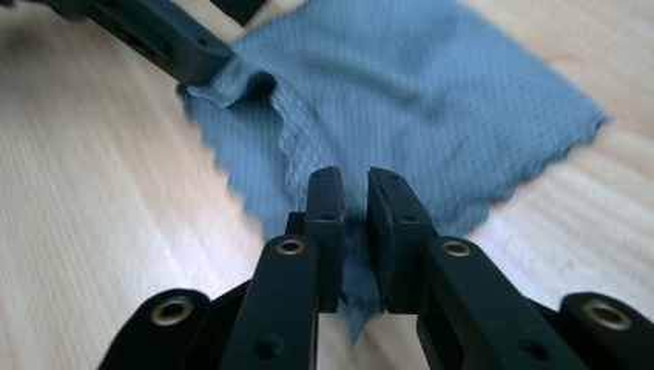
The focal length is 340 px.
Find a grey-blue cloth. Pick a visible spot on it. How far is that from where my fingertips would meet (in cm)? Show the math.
Where the fingertips would meet: at (352, 210), depth ~ 11.2 cm
Grey-blue cloth: at (384, 84), depth ~ 13.0 cm
Forward = object depth - fingertip depth = 13.0 - 11.2 = 1.8 cm
Right of the fingertips ~ 1.4 cm
Down from the fingertips ~ -4.8 cm
Distance = sqrt(forward**2 + right**2 + down**2) = sqrt(1.8**2 + 1.4**2 + (-4.8)**2) = 5.3 cm
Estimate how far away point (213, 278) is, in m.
0.120
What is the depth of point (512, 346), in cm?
4.7
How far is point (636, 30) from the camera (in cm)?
14.1
